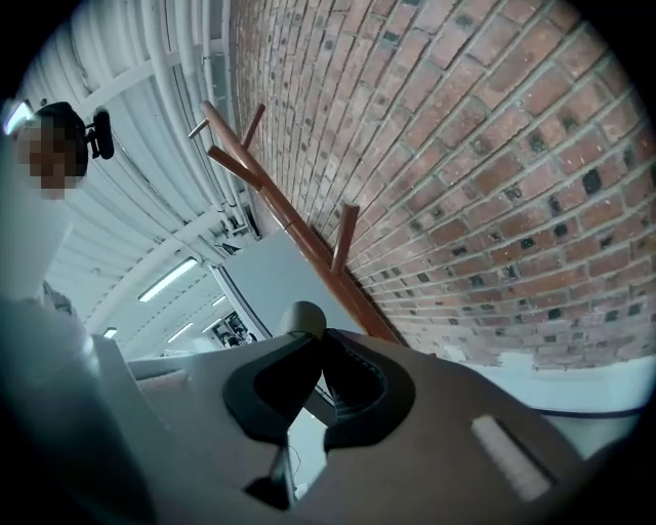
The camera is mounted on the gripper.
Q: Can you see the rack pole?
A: yes
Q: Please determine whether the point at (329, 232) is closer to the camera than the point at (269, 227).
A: yes
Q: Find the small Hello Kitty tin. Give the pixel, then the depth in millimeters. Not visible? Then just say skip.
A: skip
